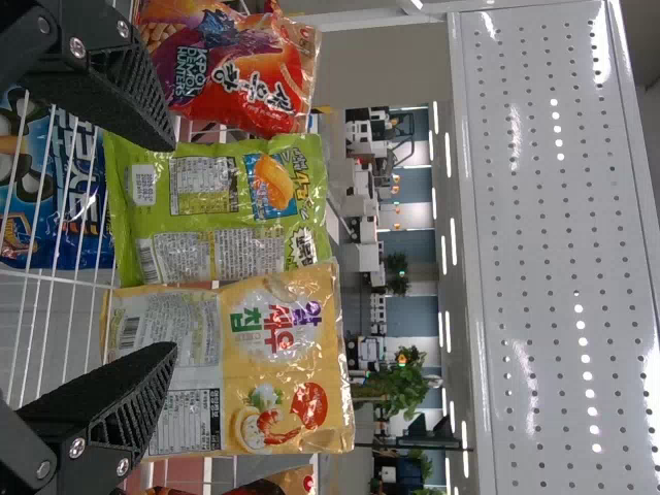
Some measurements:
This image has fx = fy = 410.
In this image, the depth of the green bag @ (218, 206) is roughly 0.403 m.
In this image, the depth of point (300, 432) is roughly 0.378 m.
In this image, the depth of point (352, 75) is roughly 2.147 m.
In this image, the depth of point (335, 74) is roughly 2.145 m.
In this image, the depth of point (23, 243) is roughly 0.404 m.
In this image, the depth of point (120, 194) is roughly 0.387 m.
